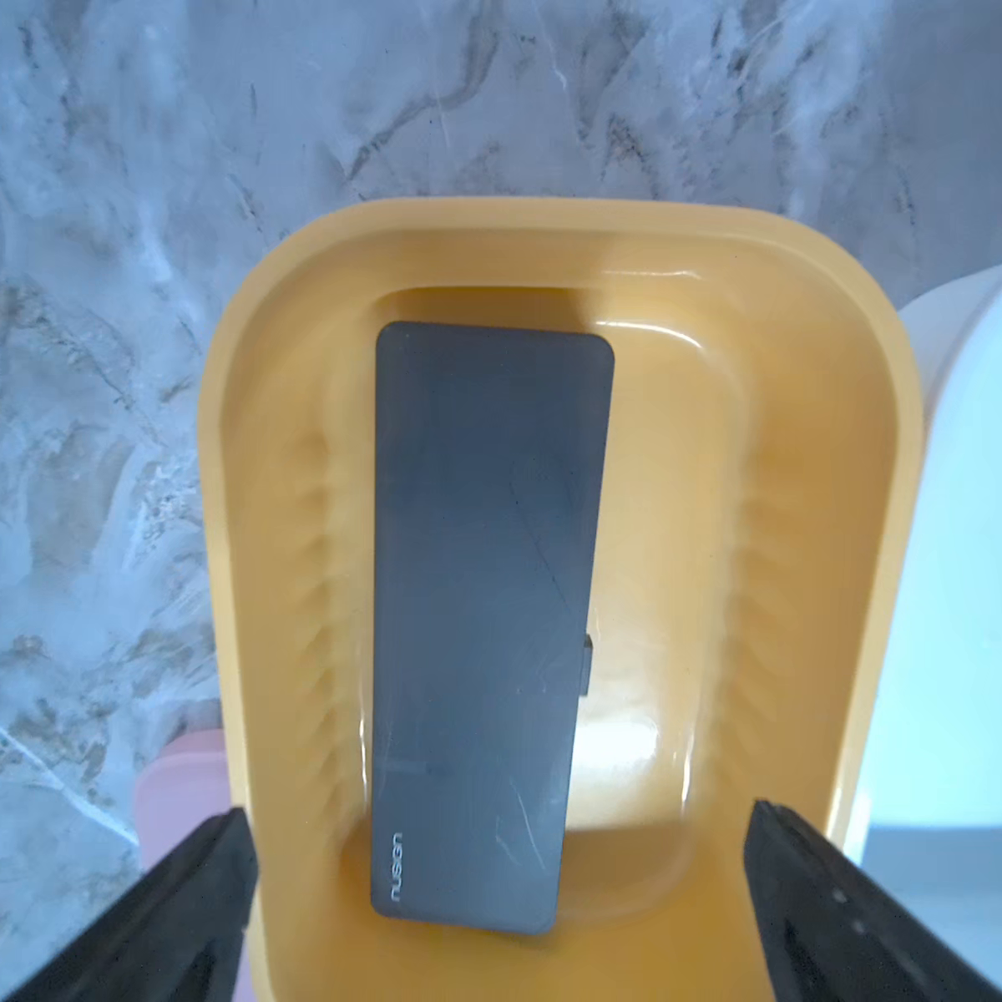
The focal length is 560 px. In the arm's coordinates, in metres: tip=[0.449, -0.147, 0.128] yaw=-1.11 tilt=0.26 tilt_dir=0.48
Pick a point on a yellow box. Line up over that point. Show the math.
Yellow box: pixel (871, 520)
Where the gripper would land: (502, 640)
Offset right in the image ~ 0.085 m
Offset up in the image ~ 0.041 m
Image right, in the arm's axes = (cos(yaw), sin(yaw)) = (cos(-1.11), sin(-1.11)) = (0.445, -0.896)
Image up, in the arm's axes = (-sin(yaw), cos(yaw)) = (0.896, 0.445)
Move = offset right * image right + offset up * image up = 0.085 * (0.445, -0.896) + 0.041 * (0.896, 0.445) = (0.075, -0.058) m
Goal = tip + move = (0.449, -0.147) + (0.075, -0.058) = (0.524, -0.205) m
Length of the move = sqrt(0.075**2 + (-0.058)**2) = 0.095 m
Lined up before moving (within 0.02 m)? 0.095 >= 0.02, so no
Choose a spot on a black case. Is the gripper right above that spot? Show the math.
Black case: pixel (481, 624)
Where the gripper would land: (502, 640)
Offset right in the image ~ -0.007 m
Offset up in the image ~ 0.004 m
Image right, in the arm's axes = (cos(yaw), sin(yaw)) = (cos(-1.11), sin(-1.11)) = (0.445, -0.896)
Image up, in the arm's axes = (-sin(yaw), cos(yaw)) = (0.896, 0.445)
Move = offset right * image right + offset up * image up = -0.007 * (0.445, -0.896) + 0.004 * (0.896, 0.445) = (0.000, 0.008) m
Goal = tip + move = (0.449, -0.147) + (0.000, 0.008) = (0.449, -0.139) m
Length of the move = sqrt(0.000**2 + 0.008**2) = 0.008 m
Lined up (within 0.02 m)? 0.008 < 0.02, so yes
